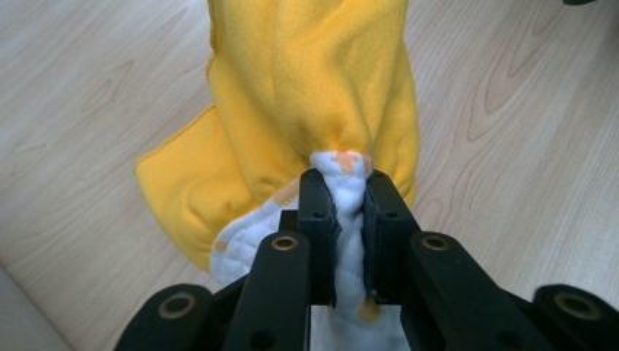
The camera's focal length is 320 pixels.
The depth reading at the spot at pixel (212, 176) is 154 millimeters.
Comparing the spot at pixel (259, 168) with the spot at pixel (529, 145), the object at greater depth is the spot at pixel (529, 145).
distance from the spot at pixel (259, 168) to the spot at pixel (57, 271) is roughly 197 millimeters
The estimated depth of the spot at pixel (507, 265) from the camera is 201 millimeters.
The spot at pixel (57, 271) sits 219 millimeters from the camera.
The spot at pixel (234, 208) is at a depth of 139 millimeters.
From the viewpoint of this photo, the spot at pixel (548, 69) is 246 millimeters away.
